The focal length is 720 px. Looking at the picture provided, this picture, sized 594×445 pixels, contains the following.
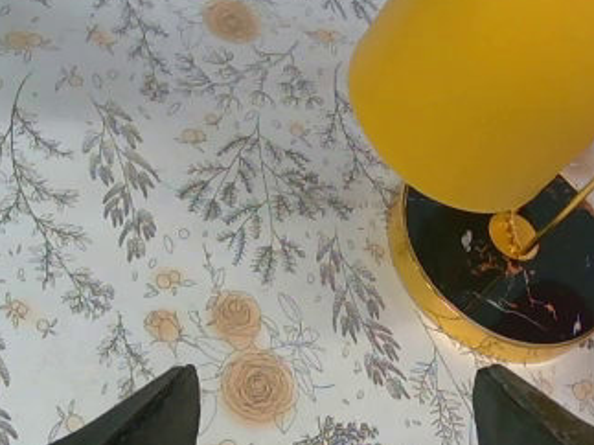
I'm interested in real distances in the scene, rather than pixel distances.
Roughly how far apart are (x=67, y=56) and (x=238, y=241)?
0.15 m

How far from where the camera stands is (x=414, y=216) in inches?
16.99

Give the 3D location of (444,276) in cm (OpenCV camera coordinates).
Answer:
(8.5, 3.2, 41.2)

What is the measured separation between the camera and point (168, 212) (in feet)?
1.34

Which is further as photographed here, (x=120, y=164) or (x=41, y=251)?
(x=120, y=164)

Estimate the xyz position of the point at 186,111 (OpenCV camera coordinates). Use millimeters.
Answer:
(-66, -67, 451)

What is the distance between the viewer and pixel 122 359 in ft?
1.16

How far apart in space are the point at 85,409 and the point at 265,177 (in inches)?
6.85

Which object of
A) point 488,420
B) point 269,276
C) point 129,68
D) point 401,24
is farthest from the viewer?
point 129,68

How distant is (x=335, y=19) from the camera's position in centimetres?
53.7

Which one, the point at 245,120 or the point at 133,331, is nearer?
the point at 133,331

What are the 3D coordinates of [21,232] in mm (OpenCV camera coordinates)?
(-140, 6, 376)

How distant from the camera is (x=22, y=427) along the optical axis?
324 millimetres

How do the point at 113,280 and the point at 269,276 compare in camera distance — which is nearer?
the point at 113,280

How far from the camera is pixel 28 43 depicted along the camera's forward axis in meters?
0.44

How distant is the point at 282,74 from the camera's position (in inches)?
19.33

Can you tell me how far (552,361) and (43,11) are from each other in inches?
14.88

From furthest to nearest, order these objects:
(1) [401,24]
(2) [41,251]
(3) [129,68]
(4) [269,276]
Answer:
(3) [129,68]
(4) [269,276]
(2) [41,251]
(1) [401,24]

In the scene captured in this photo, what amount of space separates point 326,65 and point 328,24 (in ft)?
0.13

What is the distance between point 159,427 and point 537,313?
343mm

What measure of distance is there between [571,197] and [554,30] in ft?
1.00

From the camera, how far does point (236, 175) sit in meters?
0.43

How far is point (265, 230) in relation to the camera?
16.49 inches
